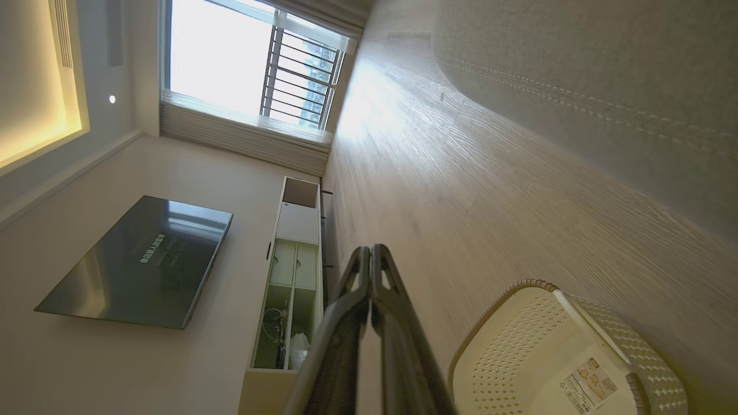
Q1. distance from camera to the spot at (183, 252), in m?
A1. 1.950 m from the camera.

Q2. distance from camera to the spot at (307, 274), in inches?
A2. Depth: 69.4 in.

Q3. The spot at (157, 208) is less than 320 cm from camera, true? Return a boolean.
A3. True

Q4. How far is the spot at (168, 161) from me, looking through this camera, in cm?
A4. Close to 292.2 cm.

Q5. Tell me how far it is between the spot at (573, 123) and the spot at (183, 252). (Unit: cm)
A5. My estimate is 227.9 cm.

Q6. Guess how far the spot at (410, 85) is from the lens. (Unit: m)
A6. 1.397 m or so.

